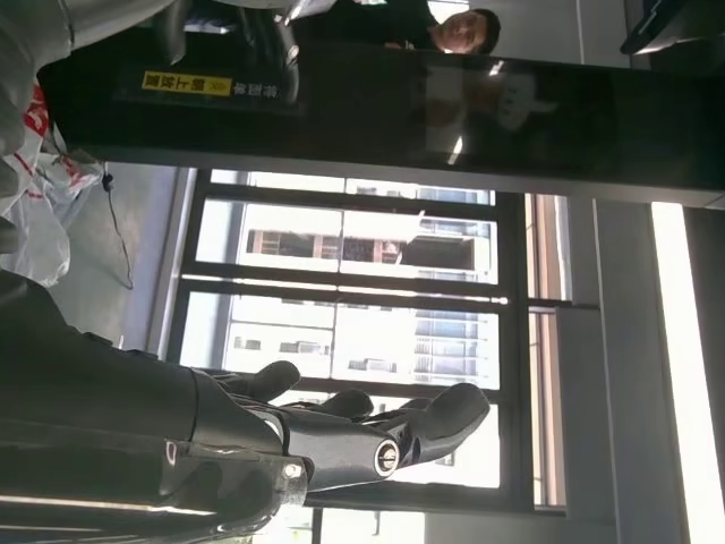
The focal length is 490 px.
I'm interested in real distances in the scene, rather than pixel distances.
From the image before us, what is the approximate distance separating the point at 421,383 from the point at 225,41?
2384mm

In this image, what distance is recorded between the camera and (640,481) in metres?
2.14

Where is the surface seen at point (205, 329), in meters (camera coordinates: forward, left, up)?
(2.843, 0.923, -0.337)

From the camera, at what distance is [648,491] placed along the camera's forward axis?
212.1 centimetres

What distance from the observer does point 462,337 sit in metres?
2.75

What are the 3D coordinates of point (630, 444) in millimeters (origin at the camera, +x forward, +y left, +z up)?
(2195, -1205, -778)

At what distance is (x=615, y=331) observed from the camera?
2383 mm

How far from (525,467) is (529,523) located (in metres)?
0.25

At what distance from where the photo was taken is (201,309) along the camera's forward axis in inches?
113.00

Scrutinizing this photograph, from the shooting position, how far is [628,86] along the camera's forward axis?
1.723 ft

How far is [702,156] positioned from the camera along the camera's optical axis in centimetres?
50.9

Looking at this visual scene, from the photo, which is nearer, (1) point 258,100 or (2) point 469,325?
(1) point 258,100

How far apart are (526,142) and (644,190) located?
0.435 ft

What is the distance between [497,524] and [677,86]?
2.33 metres

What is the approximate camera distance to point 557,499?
7.775 feet

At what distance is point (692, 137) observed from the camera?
1.687ft

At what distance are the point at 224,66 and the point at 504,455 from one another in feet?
8.06

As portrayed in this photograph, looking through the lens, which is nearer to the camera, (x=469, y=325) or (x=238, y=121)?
(x=238, y=121)

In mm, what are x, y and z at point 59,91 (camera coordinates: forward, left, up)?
(498, 315, 188)

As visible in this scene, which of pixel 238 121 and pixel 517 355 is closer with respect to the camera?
pixel 238 121

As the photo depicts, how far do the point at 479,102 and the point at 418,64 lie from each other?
0.256ft
